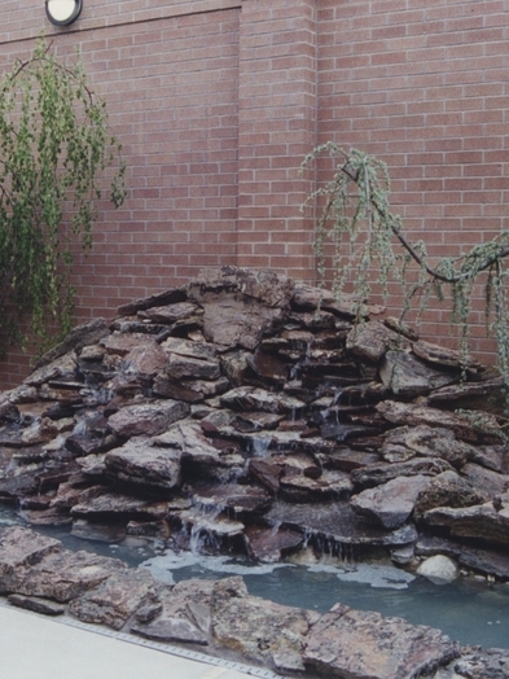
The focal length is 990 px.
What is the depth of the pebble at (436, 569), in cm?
459.4
